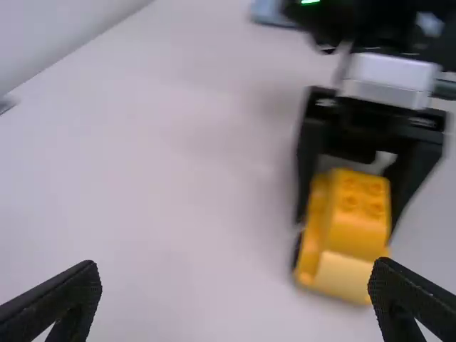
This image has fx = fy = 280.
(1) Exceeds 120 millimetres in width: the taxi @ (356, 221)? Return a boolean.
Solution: False
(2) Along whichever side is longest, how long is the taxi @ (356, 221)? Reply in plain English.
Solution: Looks like 90 millimetres.
